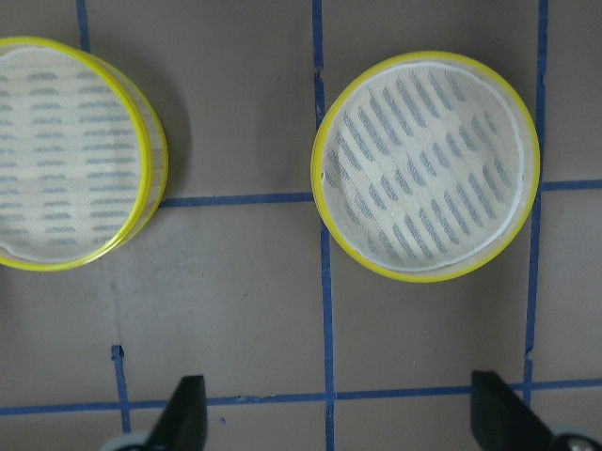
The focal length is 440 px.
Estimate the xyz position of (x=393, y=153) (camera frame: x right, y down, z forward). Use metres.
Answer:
(0.094, -0.075, 0.454)

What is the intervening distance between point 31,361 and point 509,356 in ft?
1.85

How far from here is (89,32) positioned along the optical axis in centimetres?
45.2

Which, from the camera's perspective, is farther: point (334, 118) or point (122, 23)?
point (122, 23)

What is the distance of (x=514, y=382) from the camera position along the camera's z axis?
0.52 m

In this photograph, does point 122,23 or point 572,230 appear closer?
point 122,23

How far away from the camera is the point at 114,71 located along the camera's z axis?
1.399 ft

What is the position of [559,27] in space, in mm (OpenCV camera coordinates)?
(269, -208, 457)

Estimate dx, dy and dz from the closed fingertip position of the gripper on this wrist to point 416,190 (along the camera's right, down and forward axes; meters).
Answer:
(0.107, -0.095, 0.301)

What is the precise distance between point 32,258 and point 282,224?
0.857 feet

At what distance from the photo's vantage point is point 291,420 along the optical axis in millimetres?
527

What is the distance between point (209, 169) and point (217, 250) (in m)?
0.09

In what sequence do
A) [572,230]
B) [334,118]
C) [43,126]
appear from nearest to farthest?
1. [334,118]
2. [43,126]
3. [572,230]

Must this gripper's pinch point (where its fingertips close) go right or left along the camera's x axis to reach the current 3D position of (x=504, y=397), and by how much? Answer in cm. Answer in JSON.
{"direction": "right", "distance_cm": 4.6}

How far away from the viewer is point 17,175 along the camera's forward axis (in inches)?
17.73

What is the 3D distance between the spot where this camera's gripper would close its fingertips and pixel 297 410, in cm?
40.0

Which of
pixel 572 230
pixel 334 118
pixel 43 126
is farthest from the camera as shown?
pixel 572 230

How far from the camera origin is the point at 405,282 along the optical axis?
1.646 feet

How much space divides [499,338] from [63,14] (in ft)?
1.96

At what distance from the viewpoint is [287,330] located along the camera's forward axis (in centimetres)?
50.8

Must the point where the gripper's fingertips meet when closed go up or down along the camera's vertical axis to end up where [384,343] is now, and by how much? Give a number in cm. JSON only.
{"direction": "down", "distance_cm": 8.1}

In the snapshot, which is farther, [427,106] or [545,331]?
[545,331]

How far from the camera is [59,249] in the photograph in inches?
18.11

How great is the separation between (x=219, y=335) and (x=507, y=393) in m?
0.42

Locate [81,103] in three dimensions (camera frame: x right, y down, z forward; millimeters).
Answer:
(-223, -123, 440)

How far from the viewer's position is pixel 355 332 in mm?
510

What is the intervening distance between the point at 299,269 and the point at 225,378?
6.26 inches
